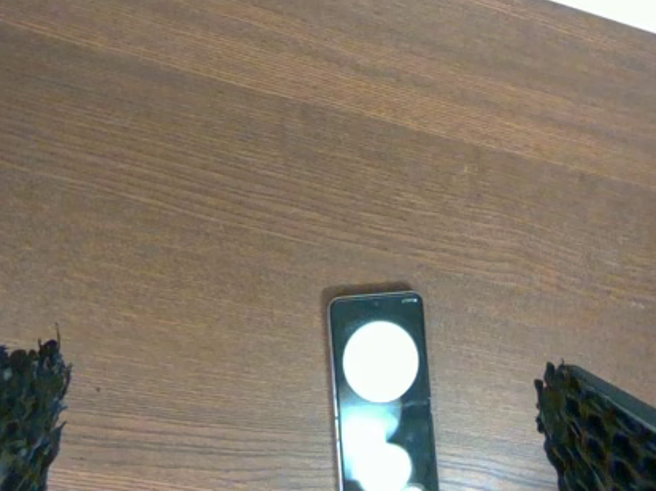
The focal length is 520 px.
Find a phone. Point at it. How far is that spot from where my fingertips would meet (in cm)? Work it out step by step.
Where the fingertips would meet: at (306, 388), depth ≈ 9.5 cm
Phone: at (386, 461), depth ≈ 36.2 cm
Forward = object depth - fingertip depth = 36.2 - 9.5 = 26.7 cm
Right of the fingertips ≈ 5.4 cm
Down from the fingertips ≈ 14.6 cm
Total distance = √(forward² + right² + down²) = √(26.7² + 5.4² + 14.6²) = 30.9 cm
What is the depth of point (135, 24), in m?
0.38
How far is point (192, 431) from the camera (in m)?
0.35
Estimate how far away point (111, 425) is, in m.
0.34
